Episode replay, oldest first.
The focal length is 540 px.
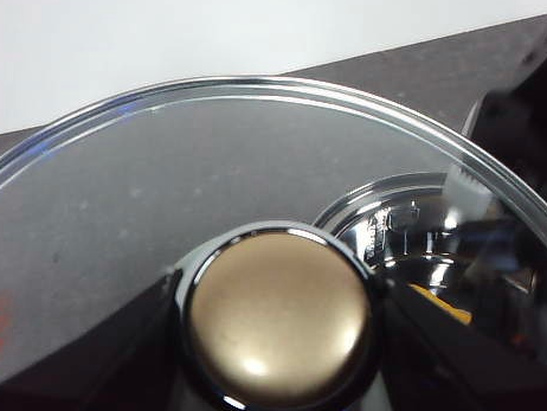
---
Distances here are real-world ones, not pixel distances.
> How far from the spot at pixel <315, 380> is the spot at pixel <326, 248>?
28 mm
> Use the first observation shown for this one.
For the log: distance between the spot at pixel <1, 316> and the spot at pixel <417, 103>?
Close to 706 mm.
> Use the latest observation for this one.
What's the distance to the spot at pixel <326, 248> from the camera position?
That's 115 mm.
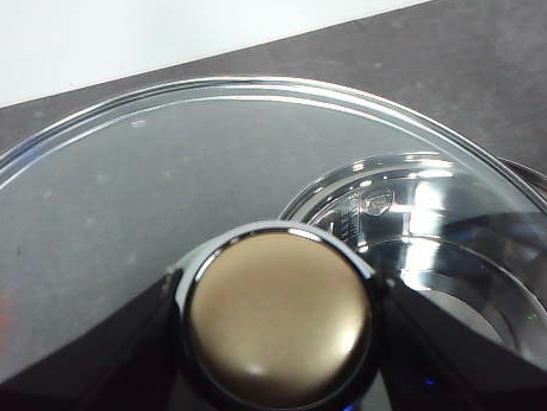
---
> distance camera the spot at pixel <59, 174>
Approximately 187 mm.
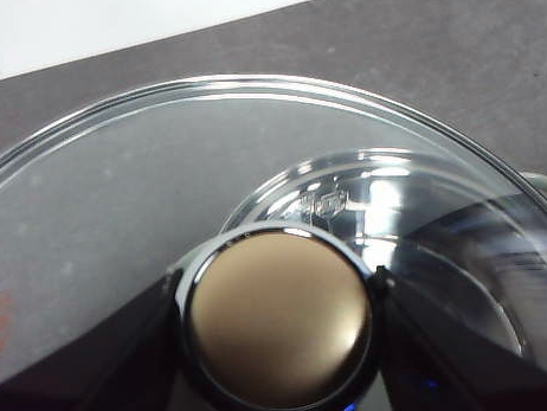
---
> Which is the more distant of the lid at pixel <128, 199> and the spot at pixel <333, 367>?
The lid at pixel <128, 199>, by depth.
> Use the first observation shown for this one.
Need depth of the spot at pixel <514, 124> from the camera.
Close to 255 mm.
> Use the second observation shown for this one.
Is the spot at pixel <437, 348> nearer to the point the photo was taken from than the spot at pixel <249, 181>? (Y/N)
Y.
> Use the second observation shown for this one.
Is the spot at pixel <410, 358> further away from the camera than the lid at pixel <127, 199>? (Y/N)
N.
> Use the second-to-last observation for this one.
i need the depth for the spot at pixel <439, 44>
The depth is 785 mm.
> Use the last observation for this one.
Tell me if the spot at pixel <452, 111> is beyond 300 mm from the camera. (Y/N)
Y.
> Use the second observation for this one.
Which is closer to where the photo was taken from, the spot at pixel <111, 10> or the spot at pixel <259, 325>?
The spot at pixel <259, 325>, by the look of it.
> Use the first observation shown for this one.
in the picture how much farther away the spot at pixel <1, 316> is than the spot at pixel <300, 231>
That's about 44 mm.
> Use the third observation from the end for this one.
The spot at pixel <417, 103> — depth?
Roughly 779 mm from the viewpoint.
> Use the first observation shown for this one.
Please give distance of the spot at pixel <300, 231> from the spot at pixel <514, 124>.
My estimate is 181 mm.
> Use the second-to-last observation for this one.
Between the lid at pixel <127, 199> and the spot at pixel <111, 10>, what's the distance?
My estimate is 635 mm.
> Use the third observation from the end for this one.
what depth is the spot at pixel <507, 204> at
About 181 mm.
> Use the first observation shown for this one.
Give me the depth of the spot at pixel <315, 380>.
Maybe 99 mm.
